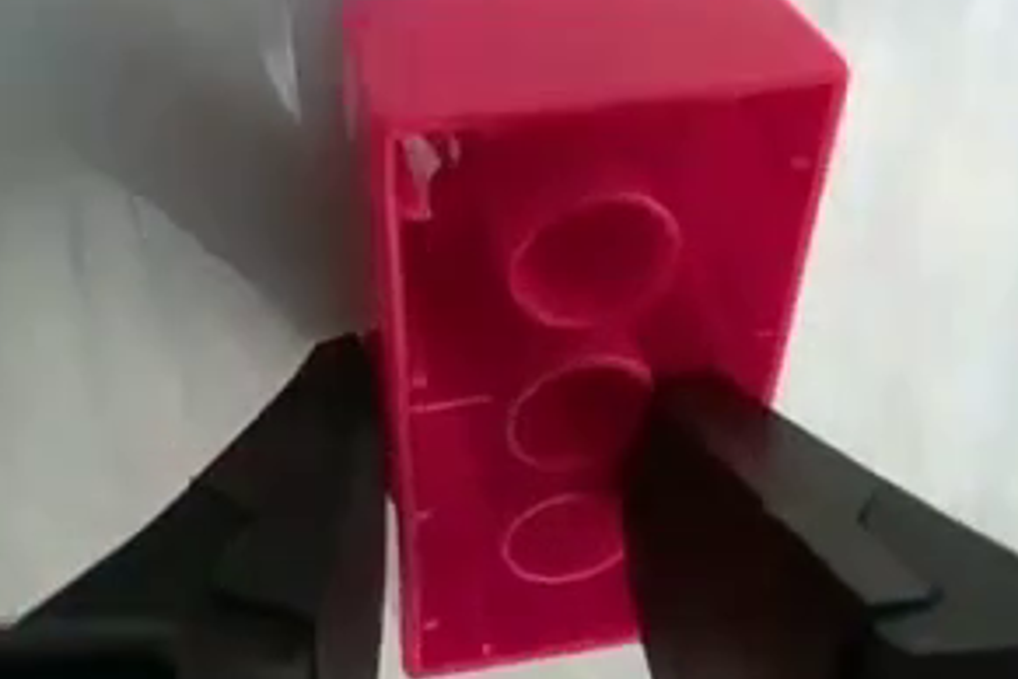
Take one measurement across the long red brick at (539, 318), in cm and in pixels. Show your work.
True size: about 3.2 cm
Opposite edges: (380, 335), (794, 292)
Apparent size = sqrt((794 - 380)^2 + (335 - 292)^2) = 416 px
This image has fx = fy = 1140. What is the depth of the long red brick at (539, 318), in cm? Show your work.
Depth = focal length * true size / apparent size = 1140 * 3.2 / 416 = 8.8 cm
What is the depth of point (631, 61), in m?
0.077
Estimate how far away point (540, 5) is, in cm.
8.5
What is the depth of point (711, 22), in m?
0.082
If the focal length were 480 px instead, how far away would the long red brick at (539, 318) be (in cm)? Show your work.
Depth = focal length * true size / apparent size = 480 * 3.2 / 416 = 3.7 cm
